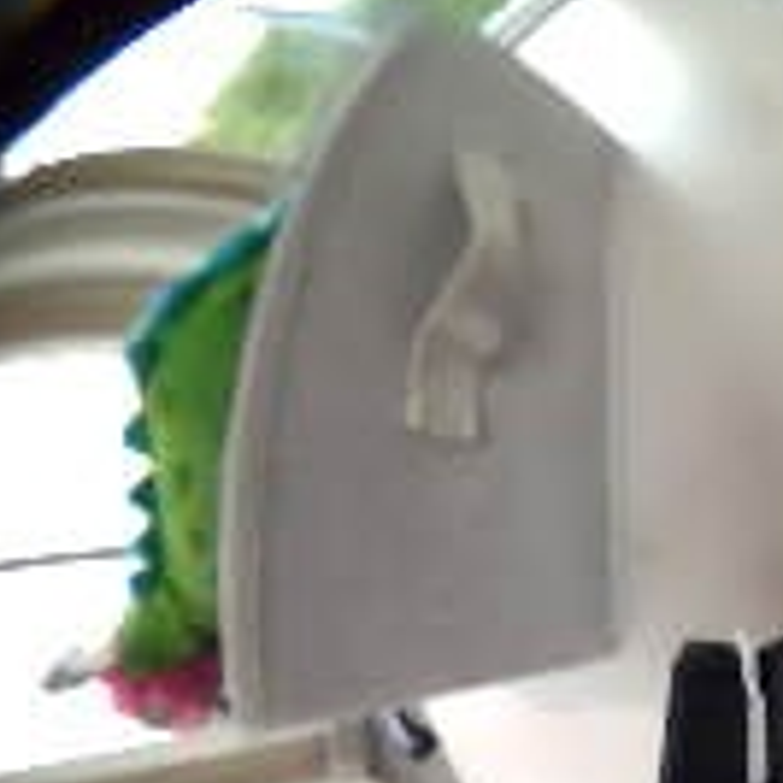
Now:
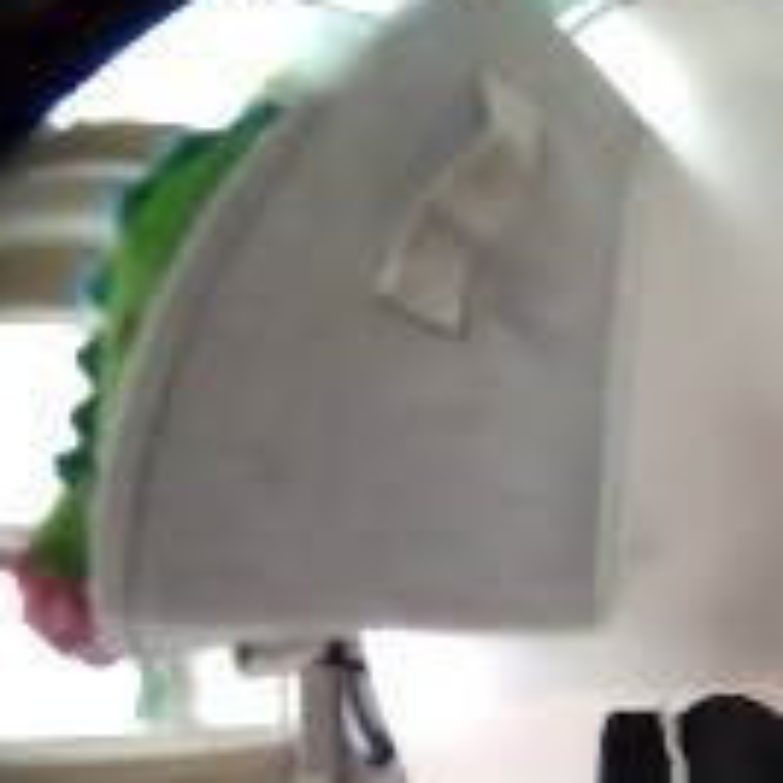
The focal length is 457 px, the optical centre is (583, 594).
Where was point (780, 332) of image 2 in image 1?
[754, 403]
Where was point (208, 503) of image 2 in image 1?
[313, 636]
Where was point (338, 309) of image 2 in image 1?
[378, 450]
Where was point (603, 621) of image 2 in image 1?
[615, 651]
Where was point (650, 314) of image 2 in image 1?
[639, 376]
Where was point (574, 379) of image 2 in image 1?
[576, 452]
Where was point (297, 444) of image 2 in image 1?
[369, 574]
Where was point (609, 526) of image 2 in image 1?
[614, 574]
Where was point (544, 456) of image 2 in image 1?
[557, 529]
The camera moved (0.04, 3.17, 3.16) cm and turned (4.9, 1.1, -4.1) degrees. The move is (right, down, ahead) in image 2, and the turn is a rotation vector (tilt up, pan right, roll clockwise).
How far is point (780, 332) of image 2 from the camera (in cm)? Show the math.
Match in image 1: (754, 403)
Lens distortion: too large to triangulate
Depth ≈ 12.4 cm
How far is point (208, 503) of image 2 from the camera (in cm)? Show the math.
Match in image 1: (313, 636)
Lens distortion: too large to triangulate
Depth ≈ 7.0 cm
